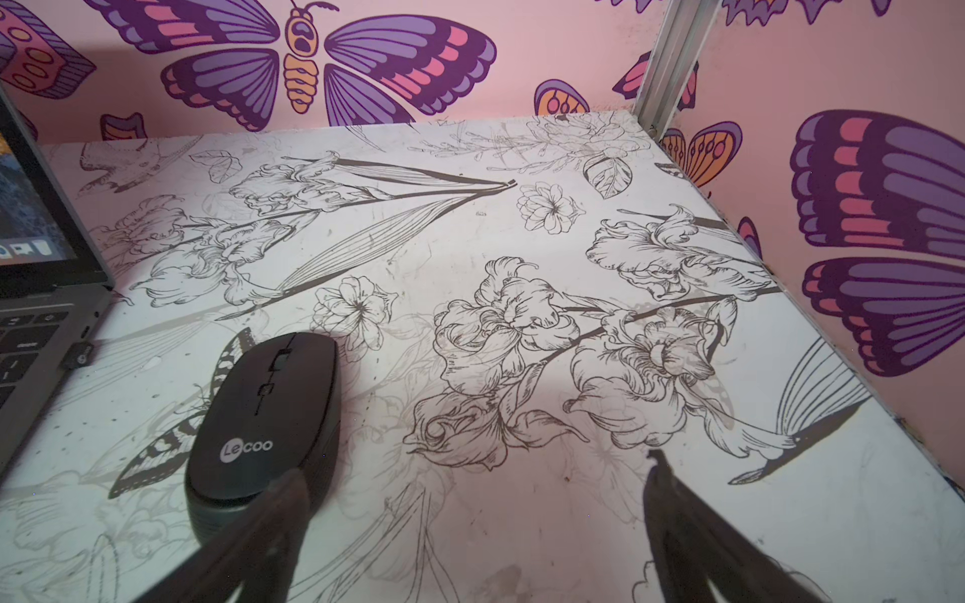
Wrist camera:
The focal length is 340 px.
Lining my fingers up with the wireless mouse receiver takes a sideways move of 8.9 inches left.
The TCP must translate sideways to align with the black mouse, by 3.8 inches left.
The forward distance from the fingertips along the gripper's pointing direction to the black mouse is 2.0 inches.
Only counting the approach direction, the wireless mouse receiver is forward of the fingertip plane by 3.7 inches.
